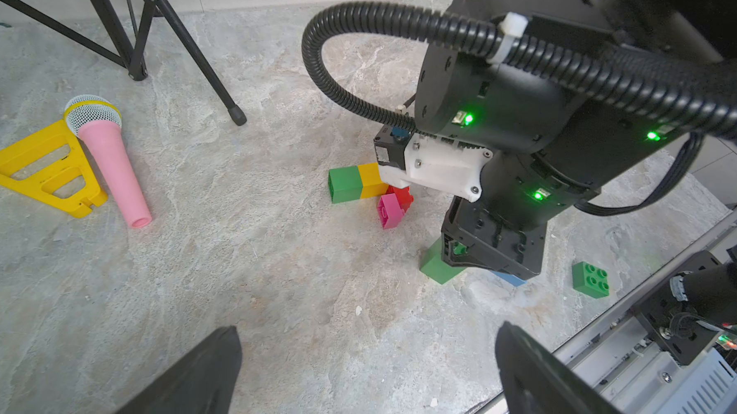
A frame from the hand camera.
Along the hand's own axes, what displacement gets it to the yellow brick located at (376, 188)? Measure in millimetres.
right 9 mm / down 84 mm / forward 252 mm

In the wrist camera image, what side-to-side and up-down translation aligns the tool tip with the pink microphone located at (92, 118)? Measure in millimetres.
left 319 mm / up 4 mm

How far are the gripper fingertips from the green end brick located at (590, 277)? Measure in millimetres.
372 mm

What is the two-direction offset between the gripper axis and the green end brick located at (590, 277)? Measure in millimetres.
right 273 mm / down 166 mm

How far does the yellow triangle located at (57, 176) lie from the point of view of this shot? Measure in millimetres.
307 mm

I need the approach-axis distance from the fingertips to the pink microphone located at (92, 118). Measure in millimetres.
254 mm

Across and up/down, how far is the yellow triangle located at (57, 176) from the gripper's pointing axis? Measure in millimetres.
left 347 mm / down 46 mm

